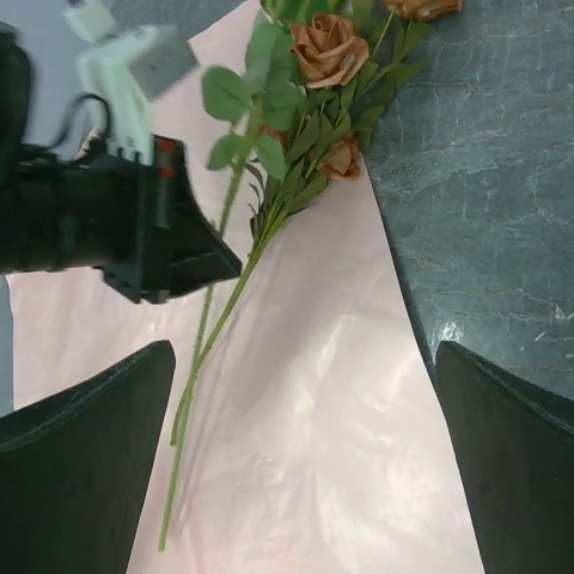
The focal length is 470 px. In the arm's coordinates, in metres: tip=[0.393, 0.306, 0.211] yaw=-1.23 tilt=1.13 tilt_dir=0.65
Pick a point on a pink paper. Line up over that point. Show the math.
Pink paper: pixel (321, 469)
Where the gripper would land: (467, 359)
Offset right in the picture ≈ -0.116 m
Offset up in the picture ≈ -0.082 m
Picture right, in the arm's axes = (cos(yaw), sin(yaw)) = (cos(-1.23), sin(-1.23)) = (0.334, -0.942)
Picture up, in the arm's axes = (-sin(yaw), cos(yaw)) = (0.942, 0.334)
Move = offset right · picture right + offset up · picture up = -0.116 · (0.334, -0.942) + (-0.082) · (0.942, 0.334) = (-0.116, 0.082) m
Target = tip + move = (0.393, 0.306) + (-0.116, 0.082) = (0.277, 0.388) m
Distance to move = √((-0.116)² + 0.082²) = 0.142 m
Lined up to begin with (within 0.02 m)? 0.142 ≥ 0.02, so no
